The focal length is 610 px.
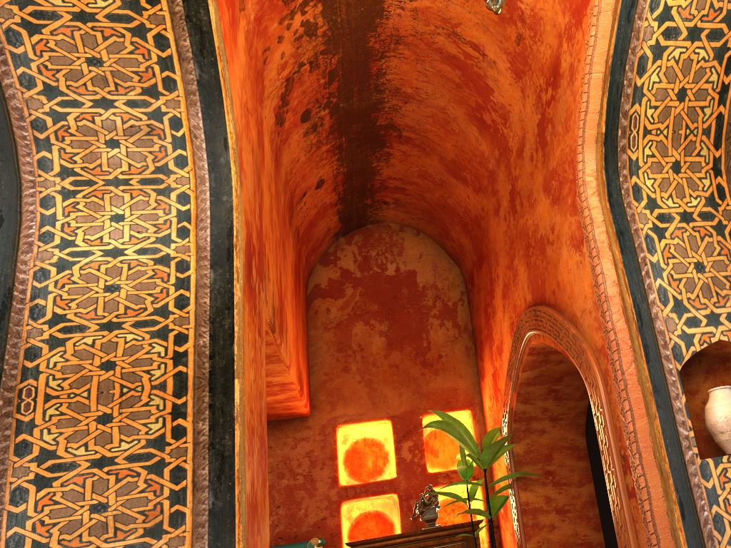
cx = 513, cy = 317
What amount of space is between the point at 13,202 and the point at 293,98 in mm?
2425

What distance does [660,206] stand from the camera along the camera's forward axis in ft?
12.7

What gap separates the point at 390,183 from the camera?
7.33 meters

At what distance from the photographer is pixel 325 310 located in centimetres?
764

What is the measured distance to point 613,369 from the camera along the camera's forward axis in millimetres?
3671

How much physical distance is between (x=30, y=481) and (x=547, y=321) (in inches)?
128

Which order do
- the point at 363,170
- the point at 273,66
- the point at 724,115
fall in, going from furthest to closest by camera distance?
the point at 363,170, the point at 273,66, the point at 724,115

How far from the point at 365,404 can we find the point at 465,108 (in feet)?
12.0

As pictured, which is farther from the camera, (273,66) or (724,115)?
(273,66)

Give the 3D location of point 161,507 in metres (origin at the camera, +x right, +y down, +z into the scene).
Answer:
(-1.55, 0.85, 2.71)

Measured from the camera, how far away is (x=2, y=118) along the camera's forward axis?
294cm

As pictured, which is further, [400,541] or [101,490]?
[400,541]

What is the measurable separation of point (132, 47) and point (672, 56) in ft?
9.61

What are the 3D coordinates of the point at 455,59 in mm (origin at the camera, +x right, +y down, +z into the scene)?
(-530, -2249, 5299)

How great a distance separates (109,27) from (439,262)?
5423 mm

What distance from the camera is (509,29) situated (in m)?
4.65

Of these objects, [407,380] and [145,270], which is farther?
[407,380]

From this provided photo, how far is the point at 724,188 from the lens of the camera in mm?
4013

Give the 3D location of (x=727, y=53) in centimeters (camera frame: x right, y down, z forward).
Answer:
(131, -164, 378)

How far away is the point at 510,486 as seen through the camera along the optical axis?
6334mm

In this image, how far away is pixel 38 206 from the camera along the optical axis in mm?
3019

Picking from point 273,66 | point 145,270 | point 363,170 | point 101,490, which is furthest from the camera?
point 363,170

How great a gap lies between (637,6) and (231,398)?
3.02 metres
